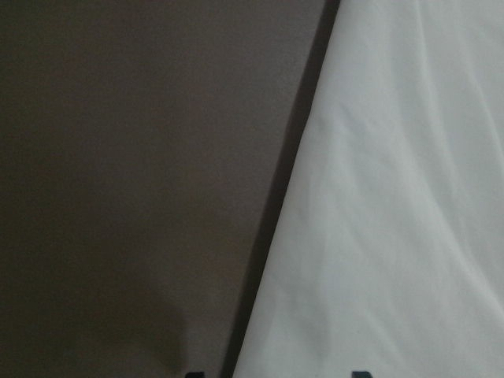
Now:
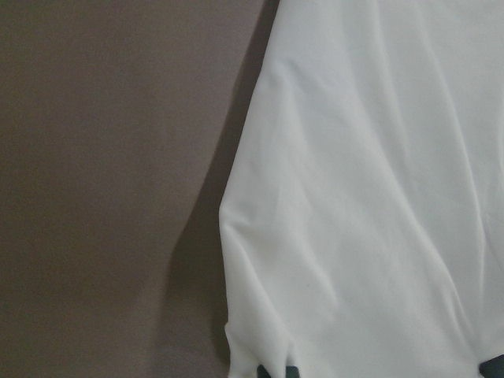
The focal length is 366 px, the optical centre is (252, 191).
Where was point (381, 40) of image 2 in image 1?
[428, 79]
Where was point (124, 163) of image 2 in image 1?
[176, 212]
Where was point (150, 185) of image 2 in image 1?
[201, 234]
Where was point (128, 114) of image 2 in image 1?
[181, 163]
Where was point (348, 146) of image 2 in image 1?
[395, 189]
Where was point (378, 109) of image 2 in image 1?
[425, 149]
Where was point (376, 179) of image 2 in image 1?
[423, 222]
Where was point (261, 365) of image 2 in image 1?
out of view
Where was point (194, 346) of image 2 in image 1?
out of view
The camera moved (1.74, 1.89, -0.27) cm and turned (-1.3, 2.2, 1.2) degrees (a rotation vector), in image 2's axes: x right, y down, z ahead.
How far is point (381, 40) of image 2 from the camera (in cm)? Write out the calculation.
In image 1: (428, 79)
Lens distortion: small
With the camera's turn undone = (428, 79) rotated by (1.3, -2.2, -1.2) degrees = (410, 68)
Parallax in x = 410 − 381 = 29 px
Pixels from centre = 410 − 252 = 158 px
Depth = (focal length × move right − pixels from centre × move ahead) / parallax = (366 × 1.74 − 158 × (-0.27)) / 29 = (636.84 − (-42.66)) / 29 = 679.5 / 29 = 23.4 cm
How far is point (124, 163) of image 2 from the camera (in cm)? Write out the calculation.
In image 1: (176, 212)
Lens distortion: small
With the camera's turn undone = (176, 212) rotated by (1.3, -2.2, -1.2) degrees = (162, 206)
Parallax in y = 206 − 163 = 43 px
Pixels from centre = 206 − 191 = 15 px
Depth = (focal length × move down − pixels from centre × move ahead) / parallax = (366 × 1.89 − 15 × (-0.27)) / 43 = (691.74 − (-4.05)) / 43 = 695.79 / 43 = 16.2 cm
